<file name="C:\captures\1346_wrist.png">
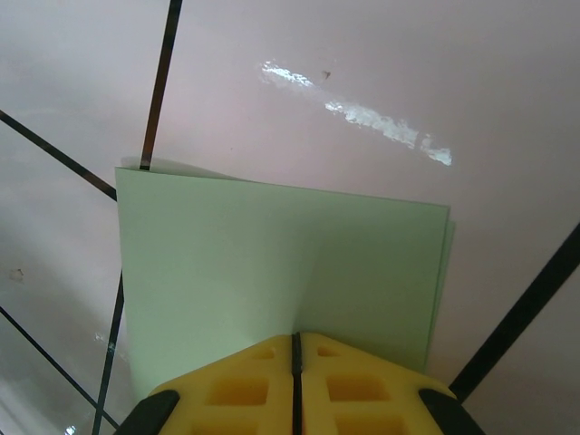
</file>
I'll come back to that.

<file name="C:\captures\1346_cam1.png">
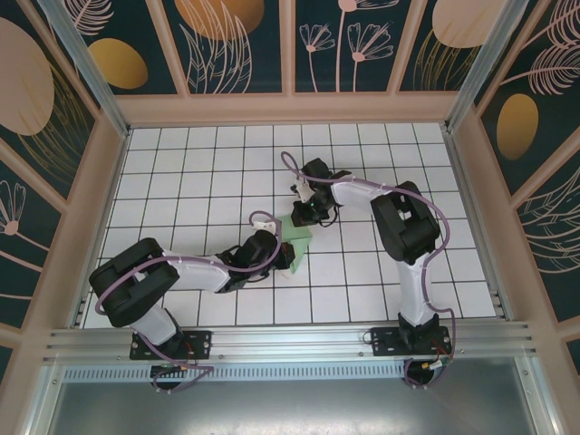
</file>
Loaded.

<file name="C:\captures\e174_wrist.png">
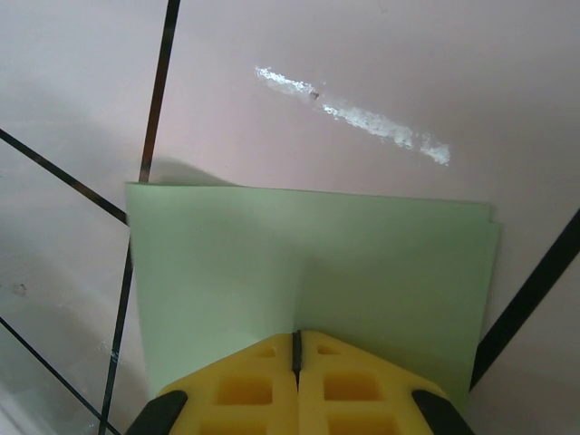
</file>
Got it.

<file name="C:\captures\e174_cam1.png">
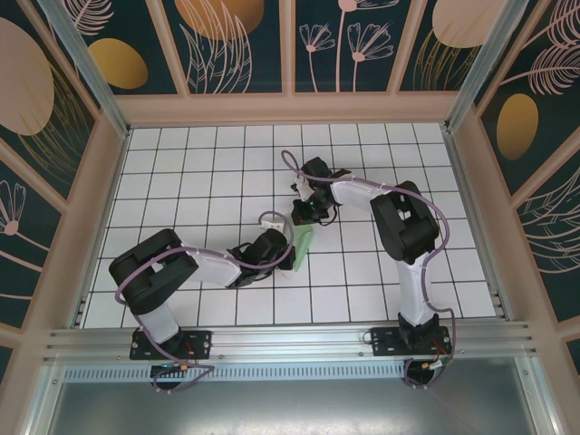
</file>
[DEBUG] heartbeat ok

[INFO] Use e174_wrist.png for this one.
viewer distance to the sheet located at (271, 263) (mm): 93
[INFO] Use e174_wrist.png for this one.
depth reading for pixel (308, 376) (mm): 68
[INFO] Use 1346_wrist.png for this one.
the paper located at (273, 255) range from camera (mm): 92
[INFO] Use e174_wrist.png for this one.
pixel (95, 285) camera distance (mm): 134
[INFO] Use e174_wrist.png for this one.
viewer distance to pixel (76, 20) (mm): 106
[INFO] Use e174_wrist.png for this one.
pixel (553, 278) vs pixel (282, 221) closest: pixel (553, 278)
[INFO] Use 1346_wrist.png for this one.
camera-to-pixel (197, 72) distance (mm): 90
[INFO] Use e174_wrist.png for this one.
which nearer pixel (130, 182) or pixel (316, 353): pixel (316, 353)
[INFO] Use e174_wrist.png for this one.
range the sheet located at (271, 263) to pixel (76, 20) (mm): 93
